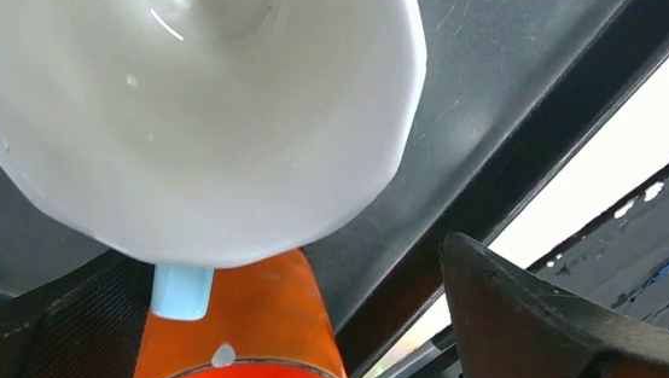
Input: I wonder if the surface at x=649, y=69 is further away from the camera than the surface at x=416, y=278. Write 1 for yes and 0 for no.
Output: 0
Input: What's the distance from my viewpoint to the surface at x=203, y=242?
Output: 10.2 centimeters
Input: For this image, determine the depth of the surface at x=515, y=302.
Output: 10.1 centimeters
Input: How much distance lies between the surface at x=416, y=278 and the surface at x=649, y=69, point to point?
Output: 13.8 centimeters
Input: I want to know how far the surface at x=515, y=302 is from the surface at x=203, y=242.
Output: 6.1 centimeters
Input: How far back from the lens is the surface at x=343, y=326?
Output: 29.6 centimeters
Input: So how far away from us is the surface at x=608, y=178 in this picture?
Output: 27.6 centimeters
